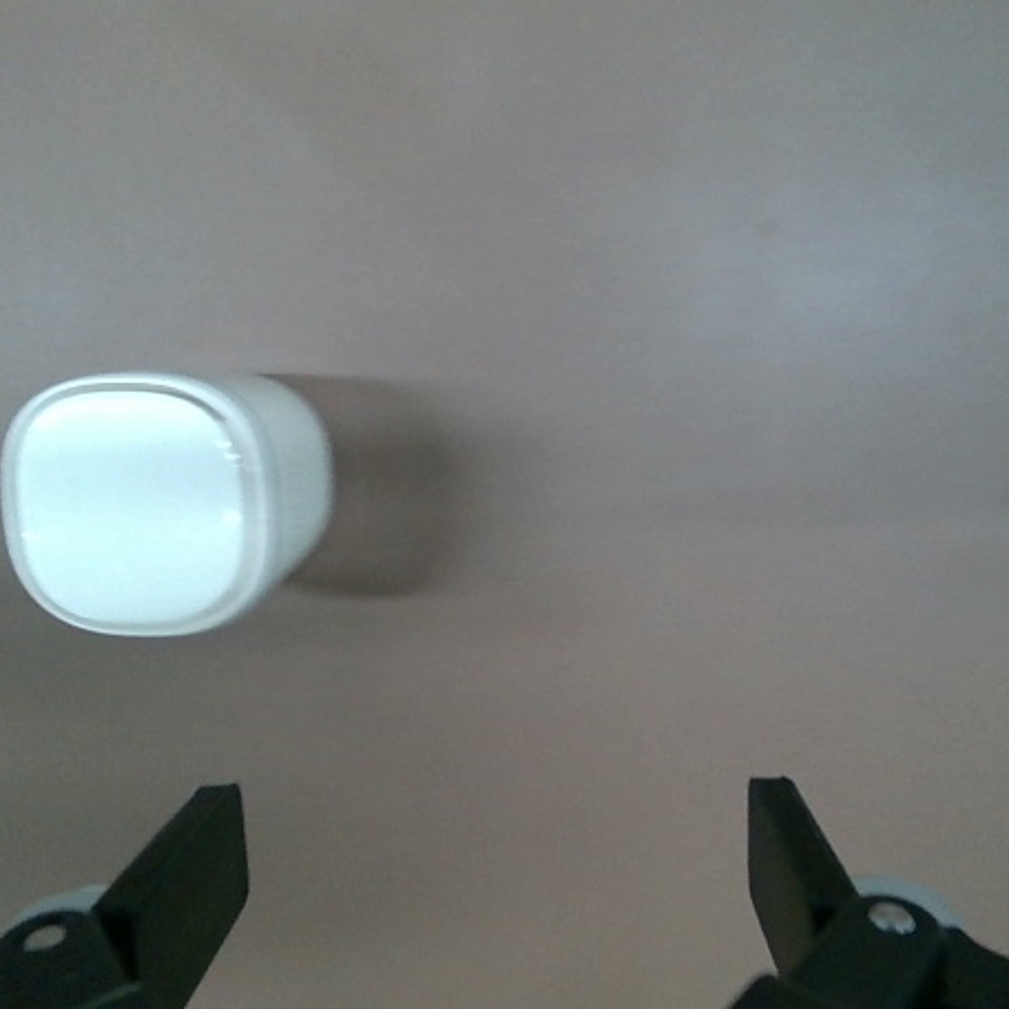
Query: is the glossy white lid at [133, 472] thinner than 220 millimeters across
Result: Yes
